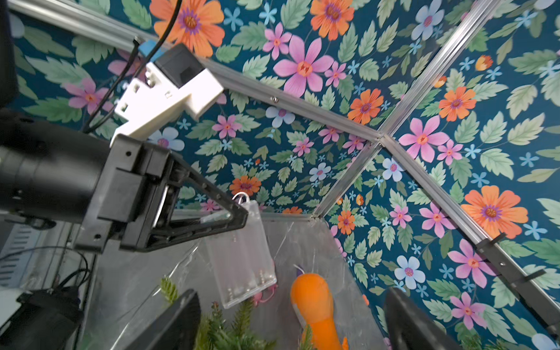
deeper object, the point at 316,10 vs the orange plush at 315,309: the orange plush at 315,309
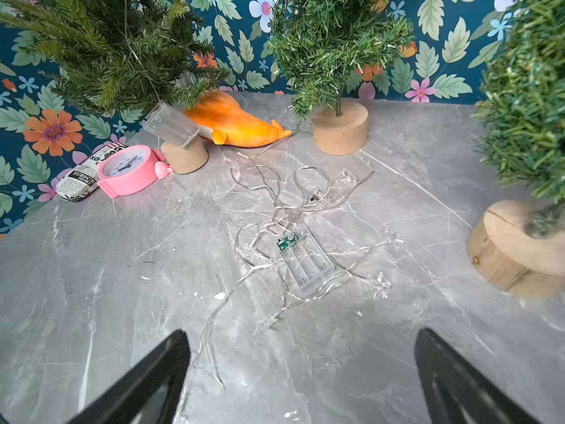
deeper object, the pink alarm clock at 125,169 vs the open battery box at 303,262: the pink alarm clock
